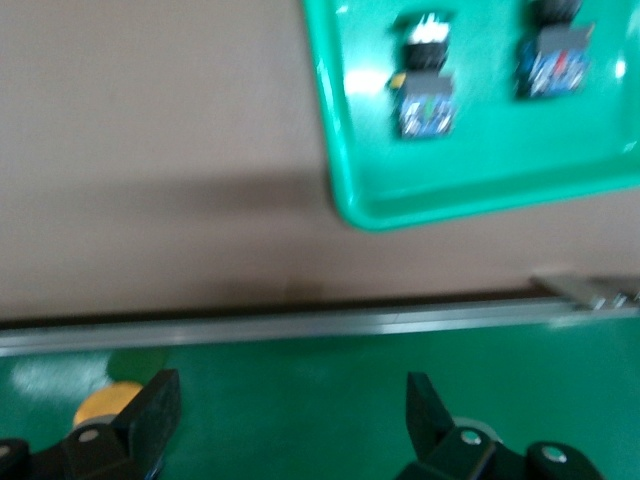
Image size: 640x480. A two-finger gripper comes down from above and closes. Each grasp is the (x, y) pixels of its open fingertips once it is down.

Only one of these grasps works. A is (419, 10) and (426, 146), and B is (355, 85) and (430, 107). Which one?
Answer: A

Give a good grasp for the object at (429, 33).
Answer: [[375, 84], [458, 76]]

